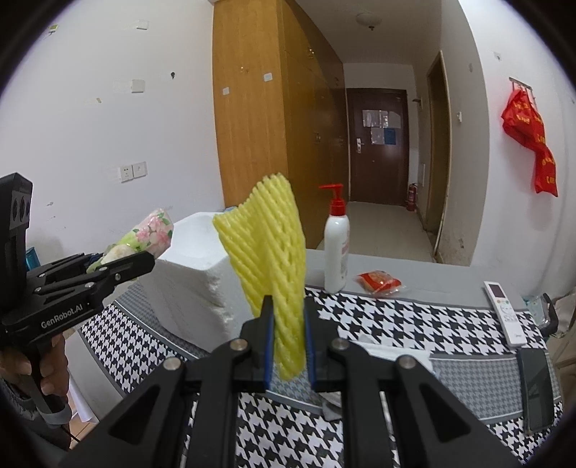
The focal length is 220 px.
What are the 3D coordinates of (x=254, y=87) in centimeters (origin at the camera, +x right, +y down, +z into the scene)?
(-23.4, -108.5, 122.3)

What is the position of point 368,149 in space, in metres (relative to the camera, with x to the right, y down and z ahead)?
(1.340, -1.600, 3.299)

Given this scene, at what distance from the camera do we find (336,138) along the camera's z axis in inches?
102.15

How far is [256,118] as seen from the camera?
4.341ft

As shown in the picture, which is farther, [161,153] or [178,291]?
[161,153]

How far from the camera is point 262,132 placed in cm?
135.7

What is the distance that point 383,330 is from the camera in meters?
0.31

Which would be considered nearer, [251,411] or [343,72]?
[251,411]

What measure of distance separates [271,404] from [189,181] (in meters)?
1.47

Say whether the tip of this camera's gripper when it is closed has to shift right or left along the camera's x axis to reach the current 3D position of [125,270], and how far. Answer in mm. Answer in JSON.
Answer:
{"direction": "left", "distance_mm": 124}

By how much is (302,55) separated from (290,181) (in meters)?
1.17

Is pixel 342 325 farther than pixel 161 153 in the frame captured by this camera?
No

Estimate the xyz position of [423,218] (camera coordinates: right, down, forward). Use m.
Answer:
(1.815, -0.359, 2.553)

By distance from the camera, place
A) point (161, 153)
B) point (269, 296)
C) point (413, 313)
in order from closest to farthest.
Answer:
1. point (269, 296)
2. point (413, 313)
3. point (161, 153)

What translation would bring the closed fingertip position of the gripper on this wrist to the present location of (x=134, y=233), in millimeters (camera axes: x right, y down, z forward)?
(-130, -46, 23)

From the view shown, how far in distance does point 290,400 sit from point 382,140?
12.514 feet

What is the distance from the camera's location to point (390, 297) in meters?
0.38

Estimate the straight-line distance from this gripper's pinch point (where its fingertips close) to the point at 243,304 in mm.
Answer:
154

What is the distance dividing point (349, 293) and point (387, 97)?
12.329 ft

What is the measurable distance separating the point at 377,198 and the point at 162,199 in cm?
338.1

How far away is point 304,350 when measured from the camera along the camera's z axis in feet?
0.34

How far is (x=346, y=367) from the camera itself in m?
0.07

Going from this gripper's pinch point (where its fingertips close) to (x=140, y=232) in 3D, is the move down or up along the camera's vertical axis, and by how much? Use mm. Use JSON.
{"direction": "up", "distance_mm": 47}

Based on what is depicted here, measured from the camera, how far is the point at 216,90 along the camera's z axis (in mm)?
1322

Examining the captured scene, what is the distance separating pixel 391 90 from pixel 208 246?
3859 mm

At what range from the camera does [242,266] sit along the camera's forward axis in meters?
0.13

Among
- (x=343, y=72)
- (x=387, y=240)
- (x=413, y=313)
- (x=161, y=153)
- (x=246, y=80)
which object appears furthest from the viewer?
(x=343, y=72)
